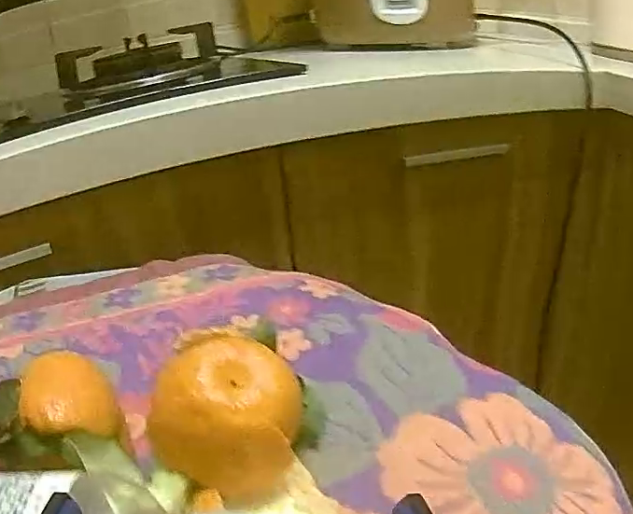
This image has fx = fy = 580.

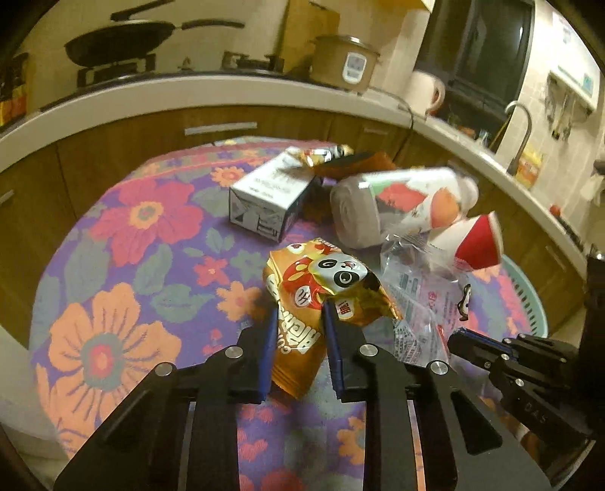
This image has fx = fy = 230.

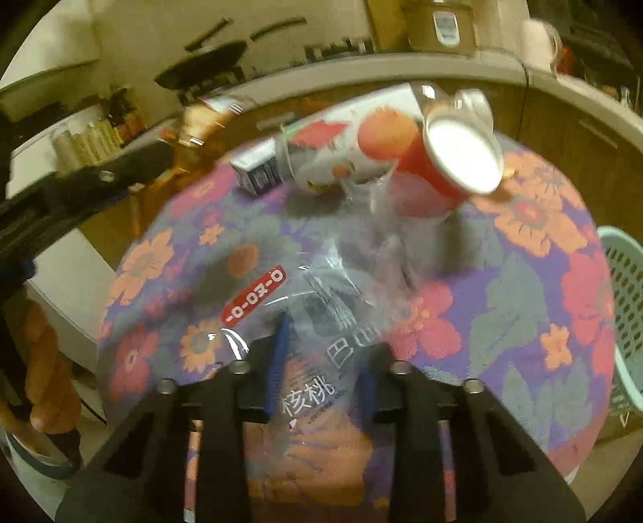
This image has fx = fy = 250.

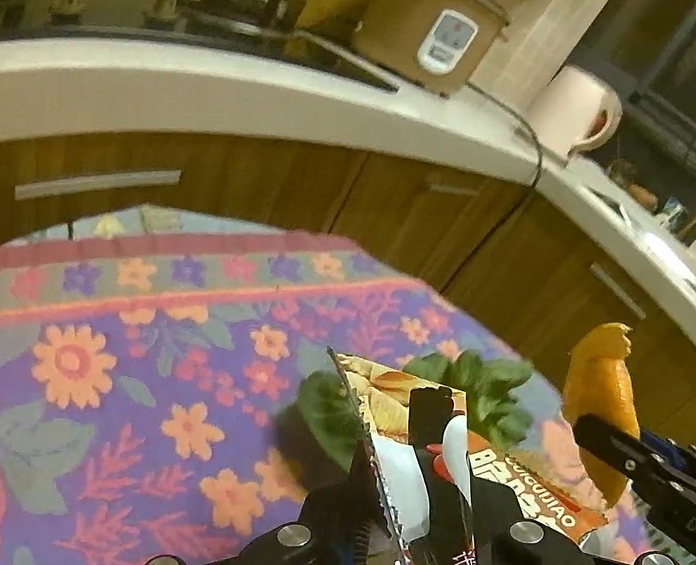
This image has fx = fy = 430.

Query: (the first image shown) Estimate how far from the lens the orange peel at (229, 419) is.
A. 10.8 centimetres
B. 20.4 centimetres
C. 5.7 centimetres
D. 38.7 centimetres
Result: B.
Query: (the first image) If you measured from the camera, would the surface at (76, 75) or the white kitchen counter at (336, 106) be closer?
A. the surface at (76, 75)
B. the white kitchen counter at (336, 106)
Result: B.
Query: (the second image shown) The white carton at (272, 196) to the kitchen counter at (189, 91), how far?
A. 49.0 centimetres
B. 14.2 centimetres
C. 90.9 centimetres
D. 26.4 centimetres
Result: D.
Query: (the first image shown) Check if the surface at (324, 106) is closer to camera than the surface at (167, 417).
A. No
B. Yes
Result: A.
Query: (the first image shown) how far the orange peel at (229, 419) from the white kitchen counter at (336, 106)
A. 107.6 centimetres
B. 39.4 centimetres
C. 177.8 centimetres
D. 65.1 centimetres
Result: B.
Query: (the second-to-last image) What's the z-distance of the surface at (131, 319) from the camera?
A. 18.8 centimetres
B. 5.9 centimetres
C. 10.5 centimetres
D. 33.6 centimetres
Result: A.
